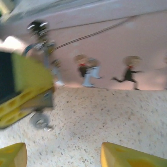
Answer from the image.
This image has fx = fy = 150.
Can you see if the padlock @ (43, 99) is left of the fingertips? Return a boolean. True
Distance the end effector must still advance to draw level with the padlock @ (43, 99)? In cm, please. Roughly 4.5 centimeters.
